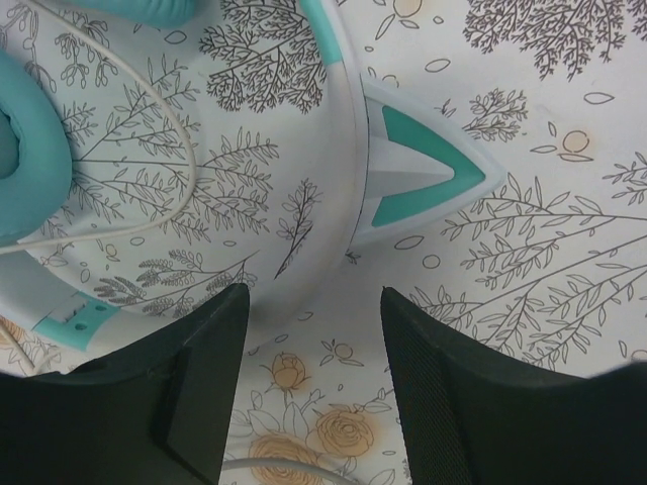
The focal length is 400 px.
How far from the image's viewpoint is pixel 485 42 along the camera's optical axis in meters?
0.13

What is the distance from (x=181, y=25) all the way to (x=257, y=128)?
0.05 m

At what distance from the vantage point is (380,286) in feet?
0.53

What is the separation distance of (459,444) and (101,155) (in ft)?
0.59

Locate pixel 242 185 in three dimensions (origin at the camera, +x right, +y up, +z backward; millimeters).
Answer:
(-30, 25, -164)

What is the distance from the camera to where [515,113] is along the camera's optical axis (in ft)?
0.43

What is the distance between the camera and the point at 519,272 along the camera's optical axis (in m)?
0.15

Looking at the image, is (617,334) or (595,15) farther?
(617,334)

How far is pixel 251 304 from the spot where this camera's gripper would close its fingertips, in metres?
0.03

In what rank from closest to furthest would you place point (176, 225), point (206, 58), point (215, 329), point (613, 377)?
1. point (613, 377)
2. point (215, 329)
3. point (206, 58)
4. point (176, 225)

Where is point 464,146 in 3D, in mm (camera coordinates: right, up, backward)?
(44, 29, -116)

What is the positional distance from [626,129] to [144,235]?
0.625 feet

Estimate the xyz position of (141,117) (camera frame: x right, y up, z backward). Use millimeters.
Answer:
(-74, 54, -166)

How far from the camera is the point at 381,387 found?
0.571 feet

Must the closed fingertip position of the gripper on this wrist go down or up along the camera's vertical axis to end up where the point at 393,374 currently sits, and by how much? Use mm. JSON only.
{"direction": "down", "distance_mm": 22}

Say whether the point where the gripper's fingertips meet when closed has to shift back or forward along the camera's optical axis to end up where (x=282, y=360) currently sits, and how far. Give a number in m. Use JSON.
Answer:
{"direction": "forward", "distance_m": 0.034}

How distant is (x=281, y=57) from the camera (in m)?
0.14

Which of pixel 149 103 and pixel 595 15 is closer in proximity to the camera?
pixel 595 15

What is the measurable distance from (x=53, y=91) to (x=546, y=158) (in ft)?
0.66

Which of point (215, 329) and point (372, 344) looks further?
point (372, 344)

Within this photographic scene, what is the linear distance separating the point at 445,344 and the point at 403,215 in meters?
0.05

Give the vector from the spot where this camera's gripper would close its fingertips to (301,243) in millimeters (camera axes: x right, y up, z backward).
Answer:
(-4, 19, -15)

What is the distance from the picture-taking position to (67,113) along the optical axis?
0.17m

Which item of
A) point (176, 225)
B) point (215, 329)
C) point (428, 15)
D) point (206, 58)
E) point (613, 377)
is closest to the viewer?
point (613, 377)

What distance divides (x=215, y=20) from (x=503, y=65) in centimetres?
10.4

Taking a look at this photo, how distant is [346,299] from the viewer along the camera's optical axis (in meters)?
0.17

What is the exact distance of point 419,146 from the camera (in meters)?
0.12
